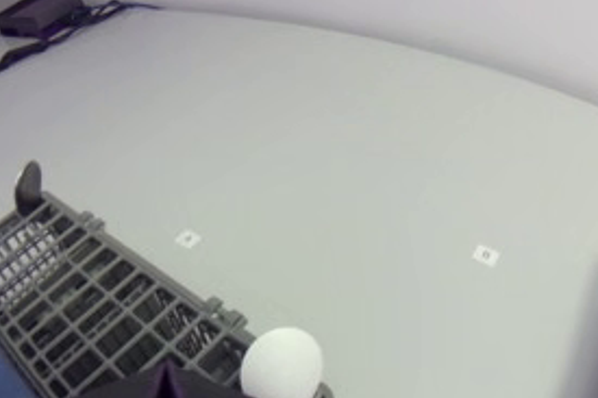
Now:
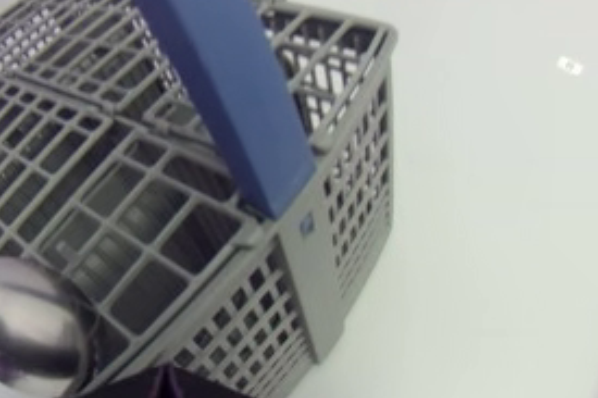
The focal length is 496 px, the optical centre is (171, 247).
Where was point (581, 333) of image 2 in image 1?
out of view
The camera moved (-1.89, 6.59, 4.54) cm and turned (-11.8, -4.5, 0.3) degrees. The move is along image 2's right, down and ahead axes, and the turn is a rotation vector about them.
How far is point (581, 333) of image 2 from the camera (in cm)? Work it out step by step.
Same point in image 1: out of view, so can't triangulate
Depth by eye ~ 16.4 cm
